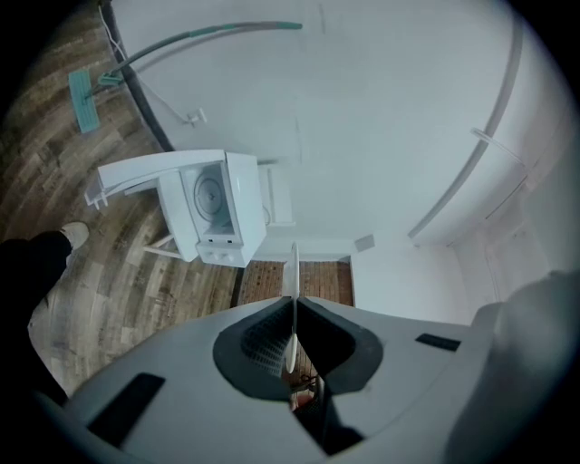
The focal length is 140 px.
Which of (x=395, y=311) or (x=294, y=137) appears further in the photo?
(x=395, y=311)

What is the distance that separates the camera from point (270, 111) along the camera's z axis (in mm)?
522

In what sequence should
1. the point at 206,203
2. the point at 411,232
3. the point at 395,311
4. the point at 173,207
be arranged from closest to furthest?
the point at 173,207 < the point at 206,203 < the point at 395,311 < the point at 411,232

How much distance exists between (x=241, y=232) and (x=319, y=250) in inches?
45.72

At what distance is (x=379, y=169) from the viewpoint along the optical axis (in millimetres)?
728

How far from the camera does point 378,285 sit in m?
1.27

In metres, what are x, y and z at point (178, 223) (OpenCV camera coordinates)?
(-0.465, -0.032, 0.472)

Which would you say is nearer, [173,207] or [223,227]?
[173,207]

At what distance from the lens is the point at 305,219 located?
124.8 cm

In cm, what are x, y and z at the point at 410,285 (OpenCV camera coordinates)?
(135.9, 61.3, 120.2)

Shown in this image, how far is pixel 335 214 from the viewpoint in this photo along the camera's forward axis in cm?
114.6

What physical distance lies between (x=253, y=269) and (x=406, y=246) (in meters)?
1.95

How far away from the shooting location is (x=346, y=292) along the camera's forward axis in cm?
143.9

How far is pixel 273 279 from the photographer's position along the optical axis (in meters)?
1.64

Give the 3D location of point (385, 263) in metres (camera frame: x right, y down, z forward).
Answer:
(1.082, 0.370, 1.372)

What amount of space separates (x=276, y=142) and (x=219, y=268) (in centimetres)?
133.8

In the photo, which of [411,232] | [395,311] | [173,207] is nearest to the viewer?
[173,207]

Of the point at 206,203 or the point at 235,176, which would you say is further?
the point at 206,203

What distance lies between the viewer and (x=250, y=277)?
1.68m

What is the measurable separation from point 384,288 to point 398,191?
101.6cm

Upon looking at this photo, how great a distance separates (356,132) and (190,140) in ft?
3.08

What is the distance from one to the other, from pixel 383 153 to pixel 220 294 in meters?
1.90

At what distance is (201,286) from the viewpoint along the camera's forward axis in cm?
107.8
